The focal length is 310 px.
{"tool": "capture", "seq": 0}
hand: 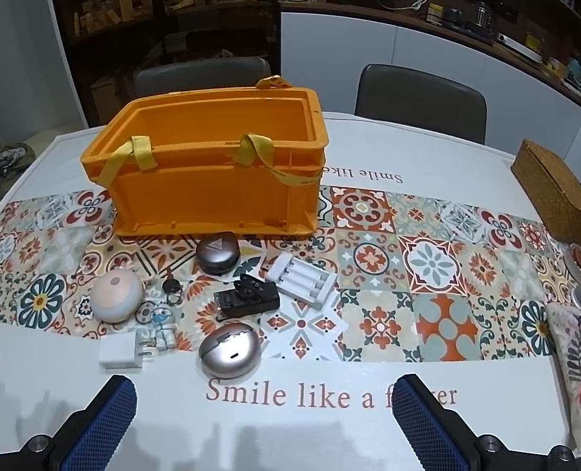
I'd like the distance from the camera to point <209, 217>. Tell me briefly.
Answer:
Roughly 40.5 centimeters from the viewpoint.
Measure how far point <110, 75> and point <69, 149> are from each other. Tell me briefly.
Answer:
Looks like 74.2 centimeters.
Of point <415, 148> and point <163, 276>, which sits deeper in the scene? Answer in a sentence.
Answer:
It would be point <415, 148>.
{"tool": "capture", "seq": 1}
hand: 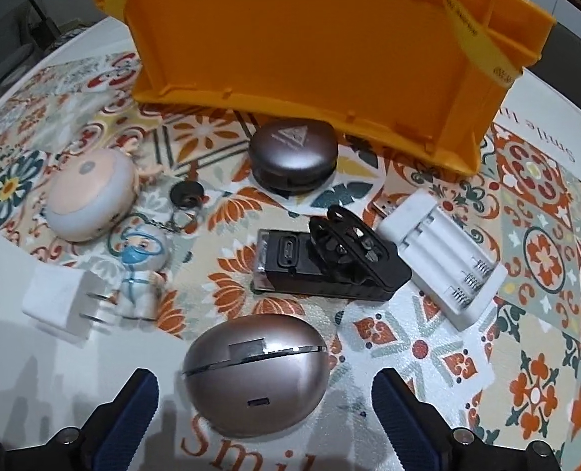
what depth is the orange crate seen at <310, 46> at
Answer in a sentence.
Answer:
I'd estimate 16.8 centimeters.
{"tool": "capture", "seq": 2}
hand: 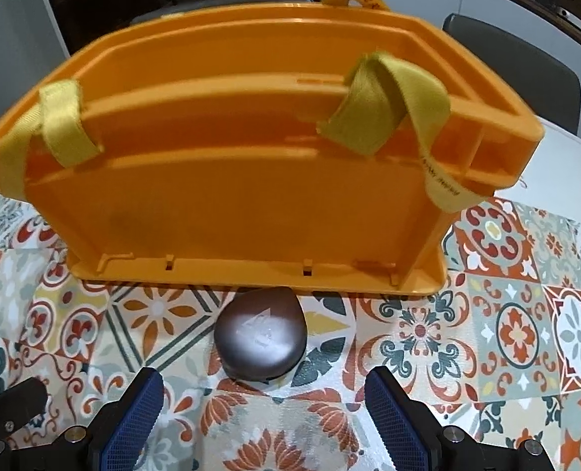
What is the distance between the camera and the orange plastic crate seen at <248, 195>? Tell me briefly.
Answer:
Roughly 14.5 centimeters.
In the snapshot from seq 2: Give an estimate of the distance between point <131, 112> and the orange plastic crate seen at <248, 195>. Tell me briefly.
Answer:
~6.7 centimeters
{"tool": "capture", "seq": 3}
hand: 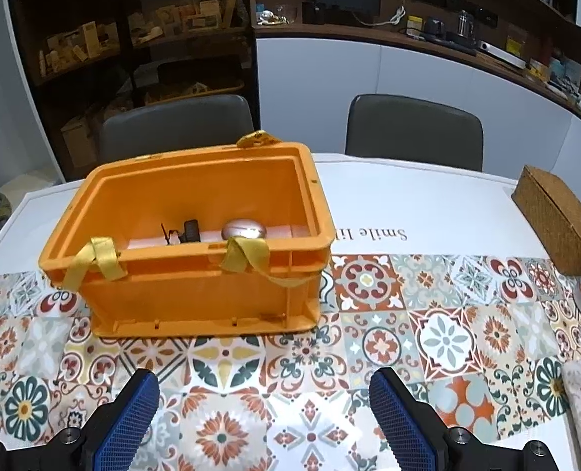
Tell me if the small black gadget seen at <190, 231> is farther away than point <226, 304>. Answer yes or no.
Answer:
Yes.
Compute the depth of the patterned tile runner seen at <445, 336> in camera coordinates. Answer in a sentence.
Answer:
That's 35.1 centimeters.
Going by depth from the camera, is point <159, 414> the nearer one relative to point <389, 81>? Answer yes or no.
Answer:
Yes.
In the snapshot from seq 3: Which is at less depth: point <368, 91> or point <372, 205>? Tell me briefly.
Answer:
Closer: point <372, 205>
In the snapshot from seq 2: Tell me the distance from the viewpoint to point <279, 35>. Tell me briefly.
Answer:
About 22.2 centimeters from the camera.
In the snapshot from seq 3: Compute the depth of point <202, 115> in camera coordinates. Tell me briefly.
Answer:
About 66.2 centimeters.
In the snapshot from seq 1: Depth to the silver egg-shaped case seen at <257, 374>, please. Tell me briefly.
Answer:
10.9 centimeters or so.
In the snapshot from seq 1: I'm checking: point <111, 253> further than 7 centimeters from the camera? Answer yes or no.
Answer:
Yes.
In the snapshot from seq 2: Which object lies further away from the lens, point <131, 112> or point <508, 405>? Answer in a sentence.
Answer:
That's point <508, 405>.
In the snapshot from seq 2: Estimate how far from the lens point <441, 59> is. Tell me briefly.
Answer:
Roughly 16.4 centimeters from the viewpoint.
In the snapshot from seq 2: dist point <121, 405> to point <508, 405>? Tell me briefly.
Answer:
Roughly 23.4 centimeters.
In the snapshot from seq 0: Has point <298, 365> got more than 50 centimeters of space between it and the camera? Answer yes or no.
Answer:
No.
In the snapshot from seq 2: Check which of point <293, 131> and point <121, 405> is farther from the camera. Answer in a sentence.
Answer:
The farther one is point <293, 131>.
